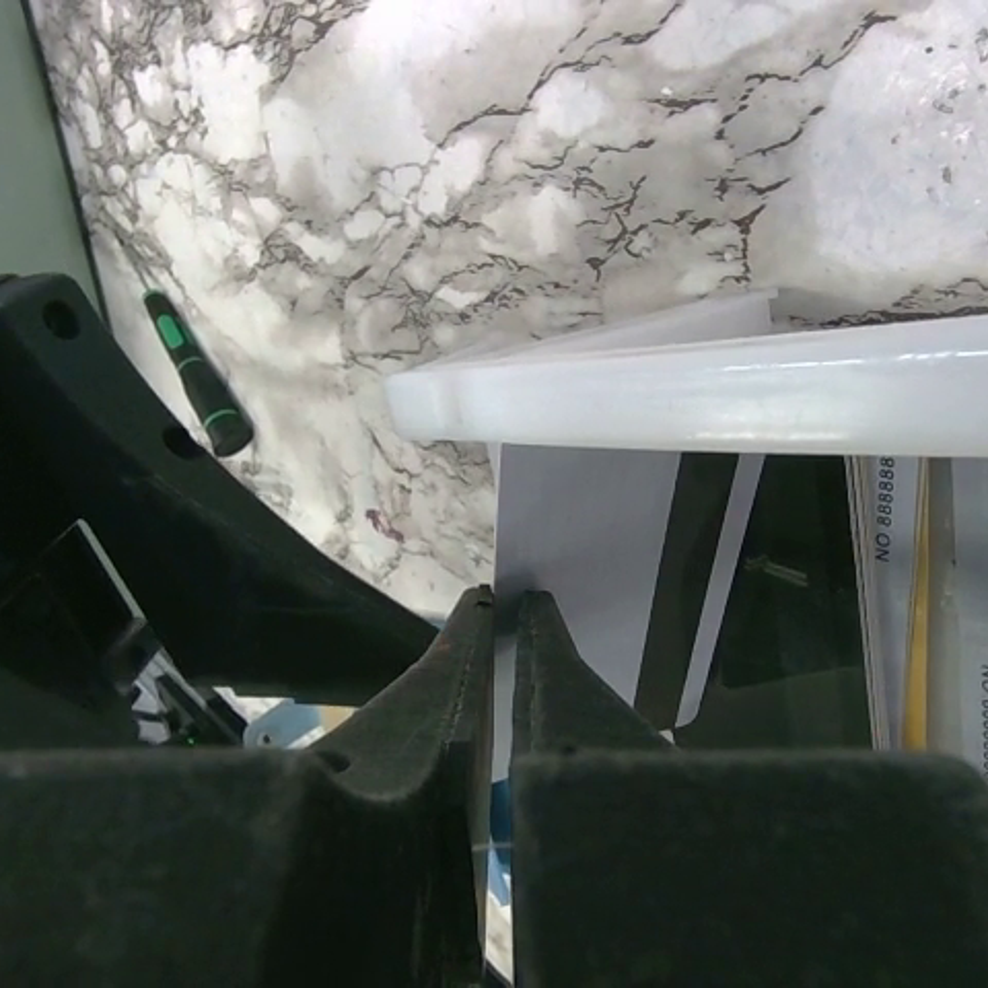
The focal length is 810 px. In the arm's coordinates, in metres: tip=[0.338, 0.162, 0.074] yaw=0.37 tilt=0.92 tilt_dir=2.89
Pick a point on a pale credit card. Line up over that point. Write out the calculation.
Pale credit card: pixel (595, 548)
Spot straight below the gripper: (714, 513)
Offset right in the picture ≈ 0.010 m (as if seen from straight overhead; perspective puts the point's pixel left of the landing spot)
Offset up in the picture ≈ 0.011 m (as if seen from straight overhead; perspective puts the point's pixel below the landing spot)
Picture right, in the arm's axes = (cos(yaw), sin(yaw)) = (cos(0.37), sin(0.37)) = (0.932, 0.362)
Picture up, in the arm's axes = (-sin(yaw), cos(yaw)) = (-0.362, 0.932)
Move = offset right * picture right + offset up * picture up = 0.010 * (0.932, 0.362) + 0.011 * (-0.362, 0.932) = (0.005, 0.014) m
Target = tip + move = (0.338, 0.162) + (0.005, 0.014) = (0.343, 0.176) m
Distance to move = sqrt(0.005^2 + 0.014^2) = 0.015 m
Lined up before moving (within 0.02 m)? 0.015 < 0.02, so yes
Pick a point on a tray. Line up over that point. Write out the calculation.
Tray: pixel (812, 381)
Spot straight below the gripper: (714, 513)
Offset right in the picture ≈ 0.065 m
Offset up in the picture ≈ 0.057 m
Picture right, in the arm's axes = (cos(yaw), sin(yaw)) = (cos(0.37), sin(0.37)) = (0.932, 0.362)
Picture up, in the arm's axes = (-sin(yaw), cos(yaw)) = (-0.362, 0.932)
Move = offset right * picture right + offset up * picture up = 0.065 * (0.932, 0.362) + 0.057 * (-0.362, 0.932) = (0.040, 0.077) m
Target = tip + move = (0.338, 0.162) + (0.040, 0.077) = (0.378, 0.239) m
Distance to move = sqrt(0.040^2 + 0.077^2) = 0.087 m
Lined up before moving (within 0.02 m)? 0.087 >= 0.02, so no
